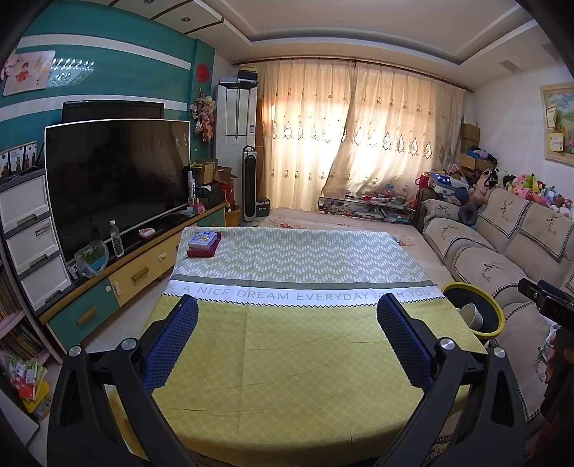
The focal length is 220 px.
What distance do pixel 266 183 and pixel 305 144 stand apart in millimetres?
785

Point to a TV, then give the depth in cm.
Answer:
[114,179], 117.9 cm

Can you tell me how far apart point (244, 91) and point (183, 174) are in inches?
51.73

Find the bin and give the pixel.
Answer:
(496, 316)

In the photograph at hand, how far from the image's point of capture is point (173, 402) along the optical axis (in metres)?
0.18

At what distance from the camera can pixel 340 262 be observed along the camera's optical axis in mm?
507

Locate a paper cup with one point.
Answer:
(471, 314)

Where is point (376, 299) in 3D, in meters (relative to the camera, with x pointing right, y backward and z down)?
(0.171, -0.378, 0.117)

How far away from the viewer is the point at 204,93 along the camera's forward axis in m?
2.13

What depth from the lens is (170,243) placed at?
1.53 meters

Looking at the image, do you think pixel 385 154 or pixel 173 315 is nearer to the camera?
pixel 173 315

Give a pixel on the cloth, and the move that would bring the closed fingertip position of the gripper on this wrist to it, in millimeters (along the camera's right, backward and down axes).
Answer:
(287, 359), offset (3, -130, 127)

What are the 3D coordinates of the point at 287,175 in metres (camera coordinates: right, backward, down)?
(0.043, -2.996, -0.858)

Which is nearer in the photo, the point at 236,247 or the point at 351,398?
the point at 351,398

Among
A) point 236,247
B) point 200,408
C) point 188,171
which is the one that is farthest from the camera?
point 188,171

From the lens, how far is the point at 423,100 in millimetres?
2113

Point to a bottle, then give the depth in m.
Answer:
[117,238], 1.063 m

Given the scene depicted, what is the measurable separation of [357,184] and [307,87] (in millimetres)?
1525

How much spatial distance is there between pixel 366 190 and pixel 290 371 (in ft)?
9.57

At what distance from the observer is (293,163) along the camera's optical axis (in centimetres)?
292.6

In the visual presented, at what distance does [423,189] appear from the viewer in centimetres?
229.3

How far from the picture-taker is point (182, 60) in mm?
1626
